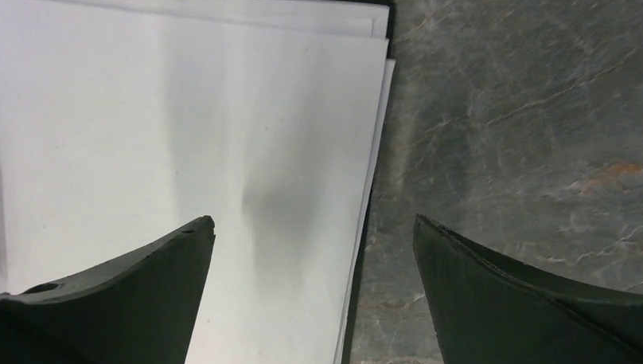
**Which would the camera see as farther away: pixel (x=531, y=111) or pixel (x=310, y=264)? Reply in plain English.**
I'd go with pixel (x=310, y=264).

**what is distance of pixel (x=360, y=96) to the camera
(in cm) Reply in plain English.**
Roughly 16.3 cm.

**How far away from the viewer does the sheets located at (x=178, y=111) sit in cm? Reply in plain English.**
Around 17.1 cm.

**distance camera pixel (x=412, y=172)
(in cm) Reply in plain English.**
Around 16.9 cm.

